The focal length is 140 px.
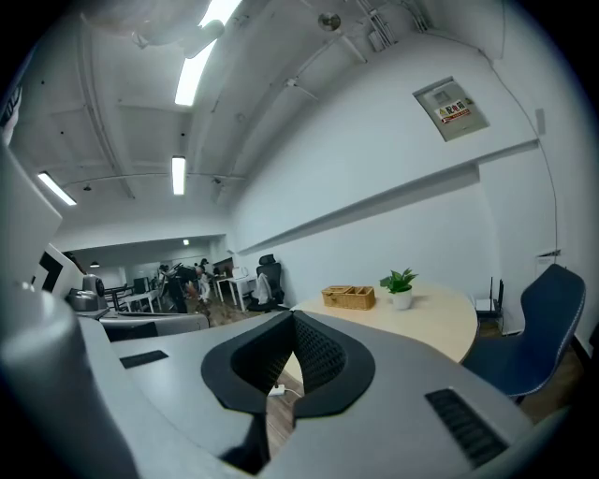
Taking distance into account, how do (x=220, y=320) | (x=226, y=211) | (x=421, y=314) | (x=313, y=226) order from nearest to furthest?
1. (x=421, y=314)
2. (x=313, y=226)
3. (x=220, y=320)
4. (x=226, y=211)

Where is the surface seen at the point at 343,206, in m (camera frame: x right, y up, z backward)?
(0.483, 0.346, -1.412)

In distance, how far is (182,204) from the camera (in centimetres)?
331.0

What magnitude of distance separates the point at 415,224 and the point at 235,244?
159.64 inches

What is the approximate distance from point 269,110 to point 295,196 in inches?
52.60

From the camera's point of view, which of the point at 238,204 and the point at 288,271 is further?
the point at 238,204

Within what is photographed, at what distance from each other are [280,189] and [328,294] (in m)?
1.806

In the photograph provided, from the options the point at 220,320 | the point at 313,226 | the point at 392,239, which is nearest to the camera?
the point at 392,239

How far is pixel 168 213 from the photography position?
303.8cm

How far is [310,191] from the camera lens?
172.8 centimetres

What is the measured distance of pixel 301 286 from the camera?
7.301 feet

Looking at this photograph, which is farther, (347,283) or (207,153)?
(207,153)

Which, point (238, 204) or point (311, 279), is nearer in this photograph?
point (311, 279)

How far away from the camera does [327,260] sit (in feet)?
5.932

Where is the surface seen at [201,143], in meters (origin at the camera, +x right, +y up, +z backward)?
(-1.641, 1.648, -1.878)

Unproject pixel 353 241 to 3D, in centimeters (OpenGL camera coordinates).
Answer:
(62.4, -2.6, -151.9)

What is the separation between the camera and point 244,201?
124.54 inches

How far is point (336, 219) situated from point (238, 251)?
3.047m

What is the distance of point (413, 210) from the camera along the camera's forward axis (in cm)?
104.1

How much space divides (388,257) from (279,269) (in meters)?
1.713

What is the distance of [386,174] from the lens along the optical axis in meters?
1.061

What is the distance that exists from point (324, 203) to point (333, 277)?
932 millimetres

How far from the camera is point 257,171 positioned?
2637mm
